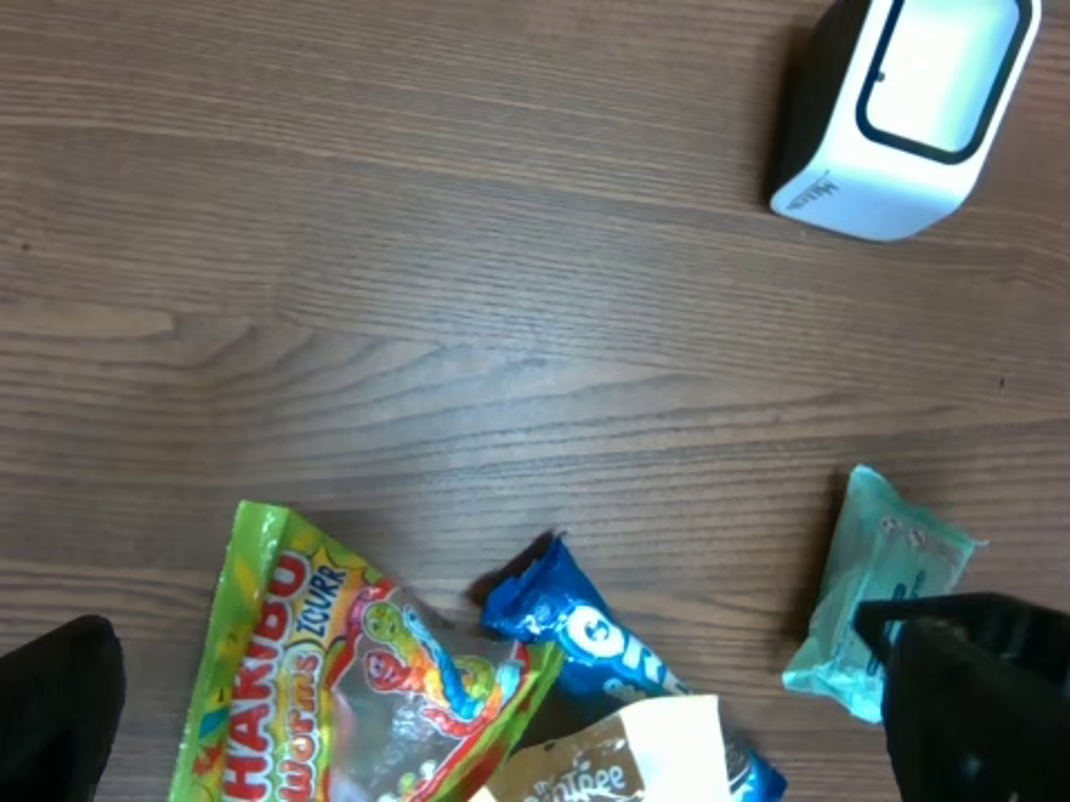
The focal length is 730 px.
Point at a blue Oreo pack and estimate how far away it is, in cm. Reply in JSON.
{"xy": [547, 604], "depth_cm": 34.9}
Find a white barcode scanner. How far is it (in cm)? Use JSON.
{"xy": [908, 70], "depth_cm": 34.9}
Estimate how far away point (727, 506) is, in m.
0.40
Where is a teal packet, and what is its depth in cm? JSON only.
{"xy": [899, 555], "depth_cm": 38.0}
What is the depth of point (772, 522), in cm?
40.8
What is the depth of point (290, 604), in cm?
33.3
